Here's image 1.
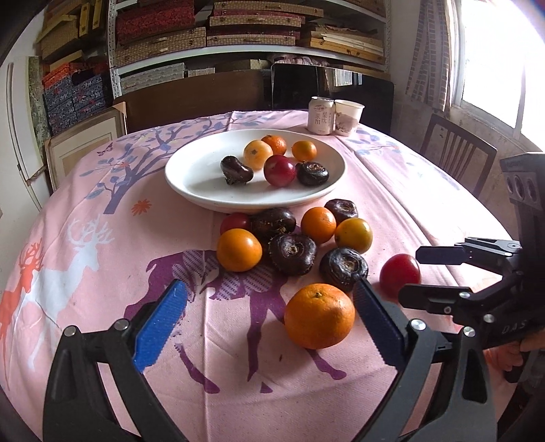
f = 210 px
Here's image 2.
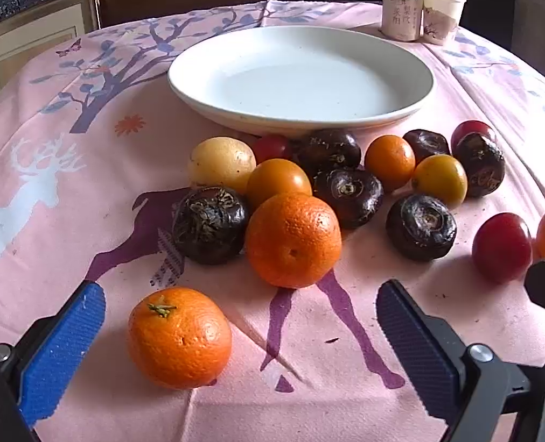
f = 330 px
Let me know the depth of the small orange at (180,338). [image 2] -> about 12 cm
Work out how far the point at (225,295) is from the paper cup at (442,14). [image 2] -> about 50 cm
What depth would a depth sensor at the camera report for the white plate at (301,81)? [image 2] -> about 32 cm
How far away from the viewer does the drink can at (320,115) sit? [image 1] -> about 43 cm
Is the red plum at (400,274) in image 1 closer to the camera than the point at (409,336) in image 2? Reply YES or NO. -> NO
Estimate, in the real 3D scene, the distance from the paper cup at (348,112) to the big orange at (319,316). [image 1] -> about 46 cm
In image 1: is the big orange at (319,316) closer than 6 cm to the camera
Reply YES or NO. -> NO
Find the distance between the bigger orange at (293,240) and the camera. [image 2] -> about 15 cm
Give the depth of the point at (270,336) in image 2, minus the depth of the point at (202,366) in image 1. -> 4 cm
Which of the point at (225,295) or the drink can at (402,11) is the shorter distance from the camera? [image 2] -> the point at (225,295)
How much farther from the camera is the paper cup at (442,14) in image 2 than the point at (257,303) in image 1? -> 22 cm
